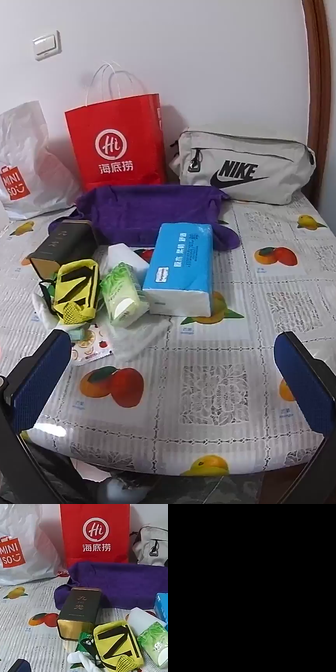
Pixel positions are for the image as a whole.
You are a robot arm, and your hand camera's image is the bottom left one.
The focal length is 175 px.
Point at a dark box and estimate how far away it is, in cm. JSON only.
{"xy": [79, 612], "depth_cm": 35.2}
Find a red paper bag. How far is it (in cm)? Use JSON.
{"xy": [96, 527], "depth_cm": 52.7}
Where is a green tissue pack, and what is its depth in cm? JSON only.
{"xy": [160, 646], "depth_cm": 29.6}
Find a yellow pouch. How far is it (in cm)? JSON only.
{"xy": [118, 646], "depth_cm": 31.5}
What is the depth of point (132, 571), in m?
0.601
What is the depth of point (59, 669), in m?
0.314
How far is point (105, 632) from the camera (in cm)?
33.4
